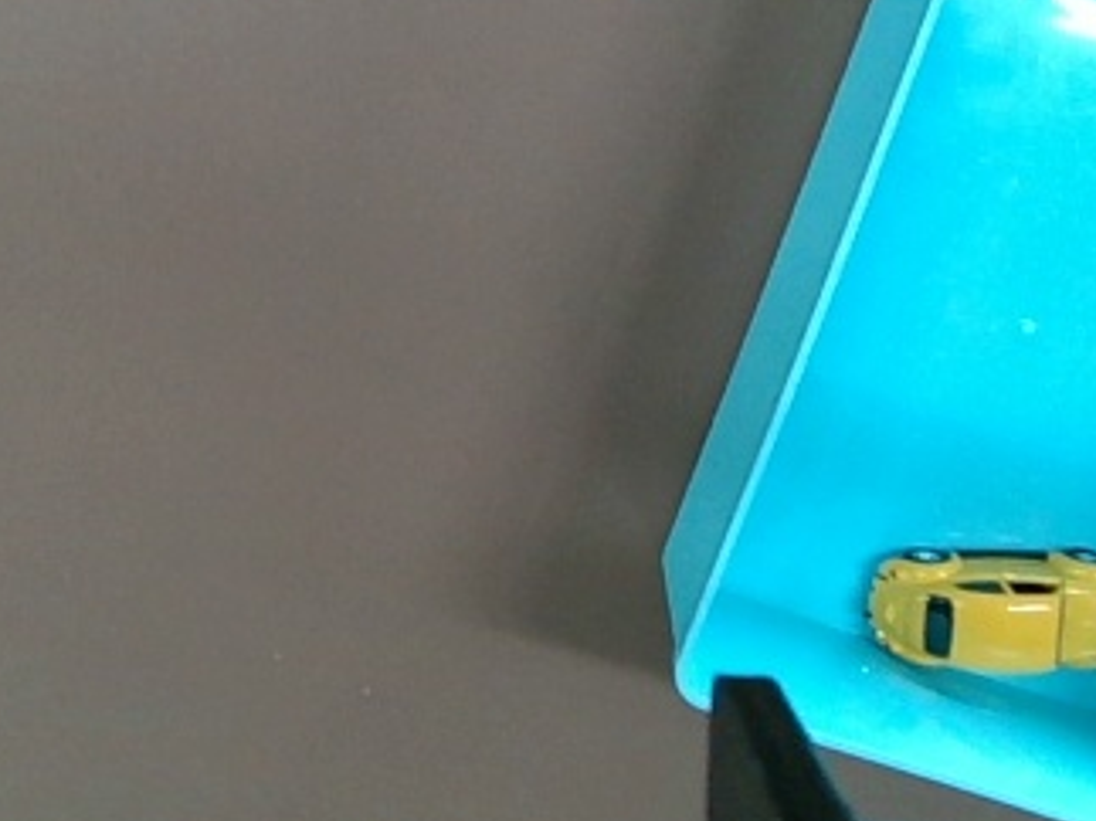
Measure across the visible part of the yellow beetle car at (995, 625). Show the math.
True span ≈ 4.6 cm
Endpoints: (995, 551), (995, 670)
Span in pixels = 670 - 551 = 119 px
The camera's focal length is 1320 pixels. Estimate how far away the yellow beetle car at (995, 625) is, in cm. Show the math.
Distance from the camera = focal length · true span / span in pixels = 1320 · 4.6 / 119 = 51.0 cm
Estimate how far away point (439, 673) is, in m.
0.583
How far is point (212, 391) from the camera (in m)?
0.568
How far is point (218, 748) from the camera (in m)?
0.590
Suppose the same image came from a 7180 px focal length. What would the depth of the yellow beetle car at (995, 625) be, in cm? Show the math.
Distance from the camera = focal length · true span / span in pixels = 7180 · 4.6 / 119 = 277.5 cm
